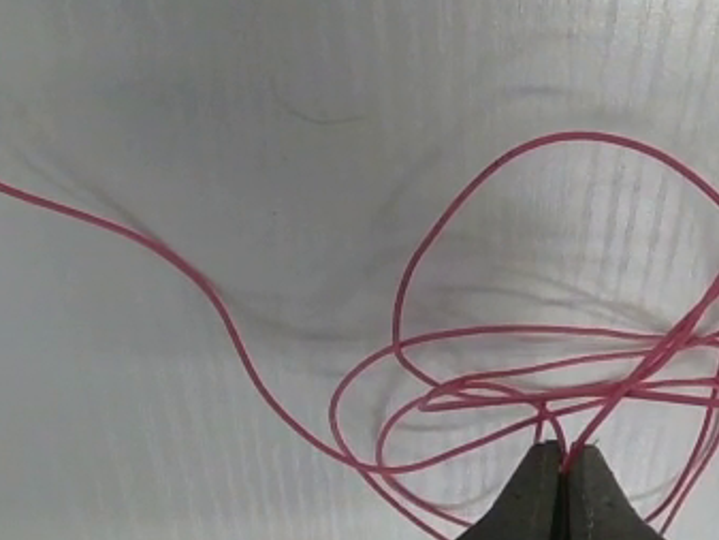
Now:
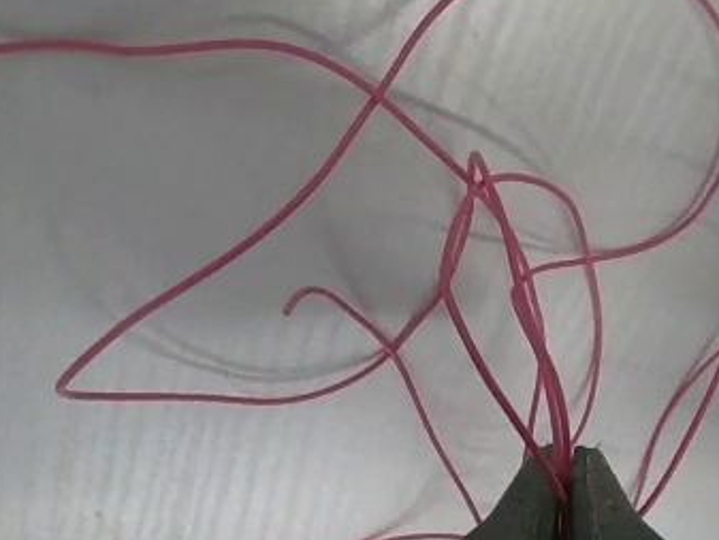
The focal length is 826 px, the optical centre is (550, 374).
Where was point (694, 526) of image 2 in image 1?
out of view
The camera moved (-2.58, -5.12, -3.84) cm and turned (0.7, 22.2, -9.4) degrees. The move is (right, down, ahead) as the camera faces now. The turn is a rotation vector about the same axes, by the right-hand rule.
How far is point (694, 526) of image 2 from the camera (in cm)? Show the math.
In image 1: out of view, so can't triangulate
Depth ≈ 23.2 cm
